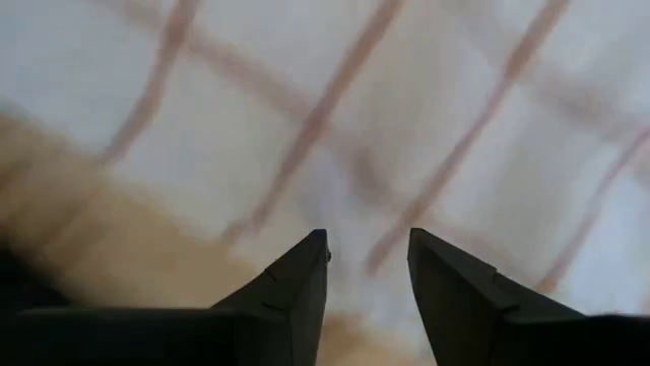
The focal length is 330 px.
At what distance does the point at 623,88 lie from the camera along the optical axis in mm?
126

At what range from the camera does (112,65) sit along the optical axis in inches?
4.64

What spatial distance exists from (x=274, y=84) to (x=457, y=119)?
71 millimetres

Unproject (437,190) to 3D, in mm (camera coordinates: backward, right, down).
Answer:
(-134, 44, 2)

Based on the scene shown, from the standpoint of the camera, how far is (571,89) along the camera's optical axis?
4.93 inches

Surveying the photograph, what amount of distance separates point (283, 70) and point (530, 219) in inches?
4.62

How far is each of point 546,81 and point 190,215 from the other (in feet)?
0.488

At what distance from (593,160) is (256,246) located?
0.142 metres

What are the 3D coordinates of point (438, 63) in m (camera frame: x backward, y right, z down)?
(-0.122, 0.041, -0.046)

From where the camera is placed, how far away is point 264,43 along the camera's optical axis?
11.8 centimetres

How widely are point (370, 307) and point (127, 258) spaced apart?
0.346 ft

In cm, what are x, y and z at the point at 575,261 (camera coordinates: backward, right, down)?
(-14.3, 10.9, 3.3)

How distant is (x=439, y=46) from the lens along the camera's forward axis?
0.394ft

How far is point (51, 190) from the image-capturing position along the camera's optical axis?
128 mm

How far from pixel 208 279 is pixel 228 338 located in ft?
0.374

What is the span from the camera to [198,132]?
12.5 centimetres

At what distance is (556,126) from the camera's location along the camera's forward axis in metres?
0.128

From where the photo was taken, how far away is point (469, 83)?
124 mm
